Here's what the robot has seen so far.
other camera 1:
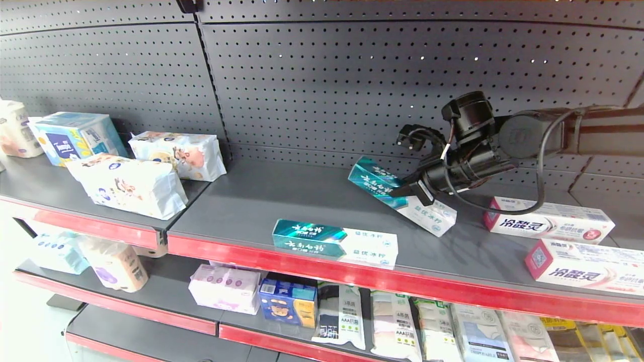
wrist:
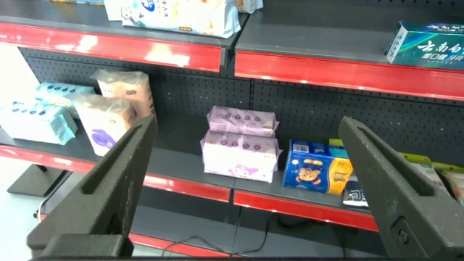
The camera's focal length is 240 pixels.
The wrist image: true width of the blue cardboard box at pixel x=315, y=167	16.3 centimetres
